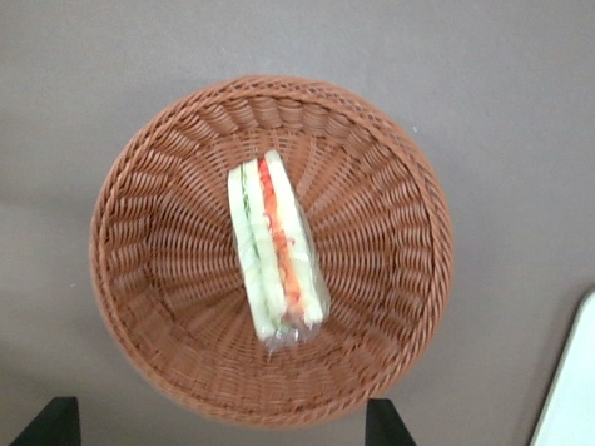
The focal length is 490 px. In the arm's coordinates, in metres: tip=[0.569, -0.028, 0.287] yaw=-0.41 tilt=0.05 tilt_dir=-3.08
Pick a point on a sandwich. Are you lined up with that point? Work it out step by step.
Sandwich: at (279, 256)
Where the gripper would land: (255, 276)
Offset right in the picture ~ 0.017 m
Offset up in the picture ~ 0.013 m
Picture right, in the arm's axes = (cos(yaw), sin(yaw)) = (cos(-0.41), sin(-0.41)) = (0.917, -0.399)
Picture up, in the arm's axes = (-sin(yaw), cos(yaw)) = (0.399, 0.917)
Move = offset right * picture right + offset up * picture up = 0.017 * (0.917, -0.399) + 0.013 * (0.399, 0.917) = (0.021, 0.005) m
Target = tip + move = (0.569, -0.028) + (0.021, 0.005) = (0.590, -0.023) m
Length of the move = sqrt(0.021**2 + 0.005**2) = 0.022 m
Lined up (within 0.02 m)? 0.022 >= 0.02, so no
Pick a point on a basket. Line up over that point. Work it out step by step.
Basket: at (159, 256)
Where the gripper would land: (255, 276)
Offset right in the picture ~ -0.093 m
Offset up in the picture ~ -0.005 m, after correcting for the viewing angle (in raw pixels, the point is above the landing spot)
Picture right, in the arm's axes = (cos(yaw), sin(yaw)) = (cos(-0.41), sin(-0.41)) = (0.917, -0.399)
Picture up, in the arm's axes = (-sin(yaw), cos(yaw)) = (0.399, 0.917)
Move = offset right * picture right + offset up * picture up = -0.093 * (0.917, -0.399) + (-0.005) * (0.399, 0.917) = (-0.087, 0.033) m
Target = tip + move = (0.569, -0.028) + (-0.087, 0.033) = (0.482, 0.005) m
Length of the move = sqrt((-0.087)**2 + 0.033**2) = 0.093 m
Lined up already (within 0.02 m)? 0.093 >= 0.02, so no
